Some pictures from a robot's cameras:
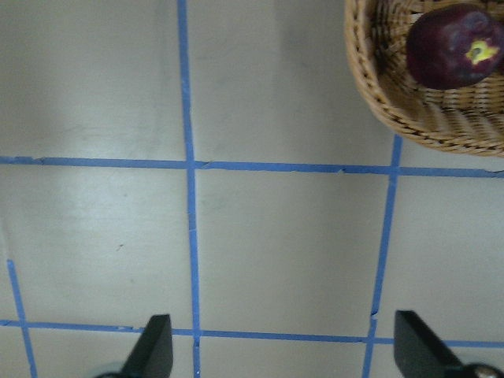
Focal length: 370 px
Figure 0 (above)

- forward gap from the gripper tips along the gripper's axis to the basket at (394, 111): 182 mm
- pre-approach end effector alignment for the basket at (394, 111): Right: 114 mm, up: 108 mm
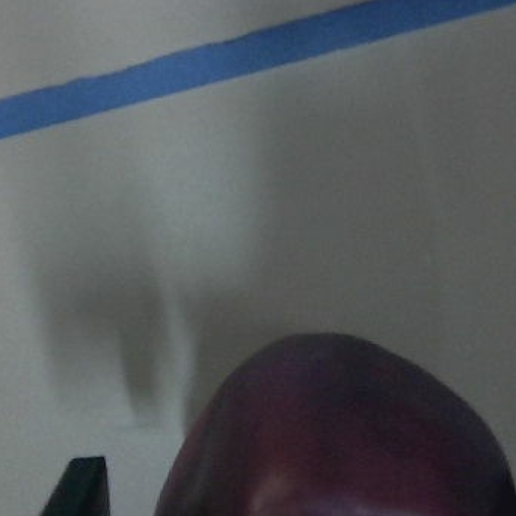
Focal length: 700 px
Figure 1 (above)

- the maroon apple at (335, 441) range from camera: 142 mm
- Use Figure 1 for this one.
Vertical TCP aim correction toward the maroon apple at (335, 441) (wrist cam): Up
